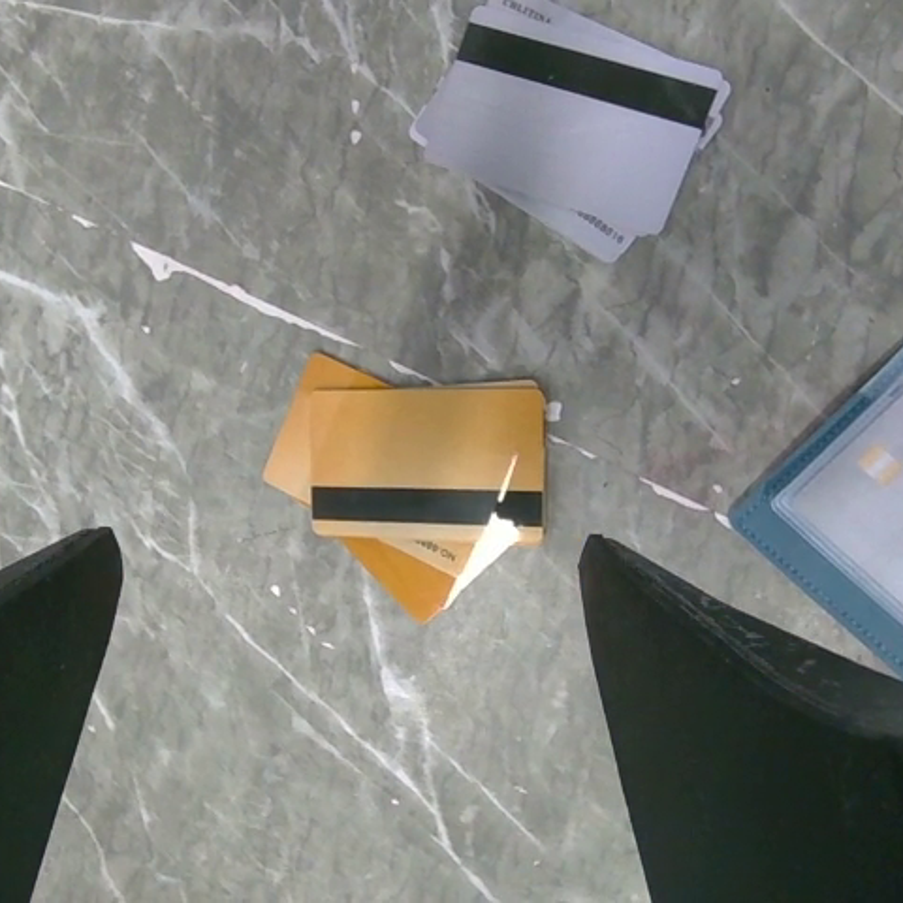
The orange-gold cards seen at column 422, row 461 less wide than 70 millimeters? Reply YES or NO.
NO

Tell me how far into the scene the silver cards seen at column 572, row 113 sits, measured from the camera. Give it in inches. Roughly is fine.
Around 11 inches

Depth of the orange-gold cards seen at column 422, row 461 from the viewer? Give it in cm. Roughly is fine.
Around 29 centimeters

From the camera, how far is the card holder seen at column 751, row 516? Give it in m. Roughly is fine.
Around 0.27 meters

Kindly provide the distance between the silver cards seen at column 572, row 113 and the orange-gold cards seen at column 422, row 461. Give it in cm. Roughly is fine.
Around 13 centimeters

